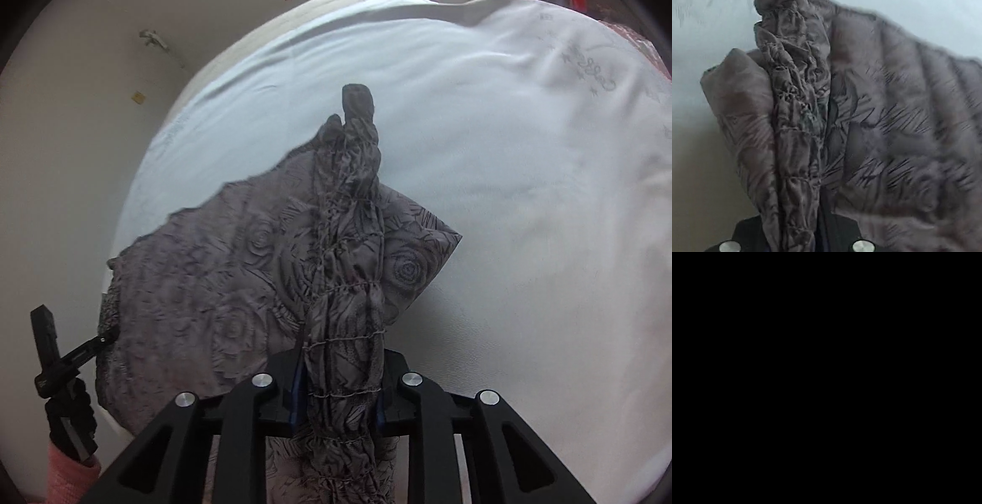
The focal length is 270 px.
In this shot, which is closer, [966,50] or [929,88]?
[929,88]

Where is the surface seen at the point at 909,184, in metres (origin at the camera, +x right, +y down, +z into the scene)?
(0.059, 0.040, 0.180)

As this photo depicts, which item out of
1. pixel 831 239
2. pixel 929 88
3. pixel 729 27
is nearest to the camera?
pixel 831 239

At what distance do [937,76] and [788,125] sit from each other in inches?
7.80

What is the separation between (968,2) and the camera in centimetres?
39.1

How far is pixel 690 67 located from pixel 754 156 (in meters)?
0.104

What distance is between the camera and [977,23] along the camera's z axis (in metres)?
0.367

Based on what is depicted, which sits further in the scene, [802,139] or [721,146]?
[721,146]

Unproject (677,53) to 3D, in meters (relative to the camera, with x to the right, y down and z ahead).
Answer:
(-0.106, -0.054, 0.167)

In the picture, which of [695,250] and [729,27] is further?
[729,27]

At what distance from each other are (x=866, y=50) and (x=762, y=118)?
5.50 inches

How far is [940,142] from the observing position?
0.698 ft

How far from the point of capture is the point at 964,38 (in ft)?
1.052

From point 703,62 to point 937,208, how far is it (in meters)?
0.199

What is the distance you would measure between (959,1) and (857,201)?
390 mm

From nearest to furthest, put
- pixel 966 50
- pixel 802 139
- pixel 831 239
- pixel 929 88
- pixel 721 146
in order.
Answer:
pixel 831 239 < pixel 802 139 < pixel 721 146 < pixel 929 88 < pixel 966 50

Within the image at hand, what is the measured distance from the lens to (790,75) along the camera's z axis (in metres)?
0.128

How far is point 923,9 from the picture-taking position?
312 millimetres

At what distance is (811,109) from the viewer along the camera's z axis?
0.125m

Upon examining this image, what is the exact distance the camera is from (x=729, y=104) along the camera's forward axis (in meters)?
0.116

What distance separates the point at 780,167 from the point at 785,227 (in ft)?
0.079

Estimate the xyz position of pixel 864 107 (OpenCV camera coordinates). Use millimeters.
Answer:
(27, -13, 193)

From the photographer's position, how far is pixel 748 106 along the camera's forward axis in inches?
4.44
